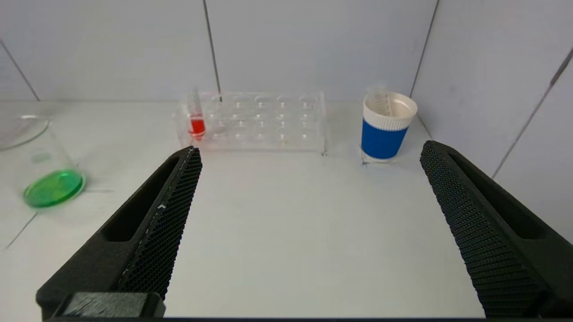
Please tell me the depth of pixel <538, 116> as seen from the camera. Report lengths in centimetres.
about 28.8 centimetres
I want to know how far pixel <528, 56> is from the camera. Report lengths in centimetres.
about 30.5 centimetres
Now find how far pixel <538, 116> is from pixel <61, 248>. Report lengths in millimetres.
about 542 millimetres
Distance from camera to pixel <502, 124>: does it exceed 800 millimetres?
nope
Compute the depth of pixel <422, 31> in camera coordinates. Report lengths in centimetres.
about 52.7 centimetres
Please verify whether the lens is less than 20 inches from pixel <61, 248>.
yep
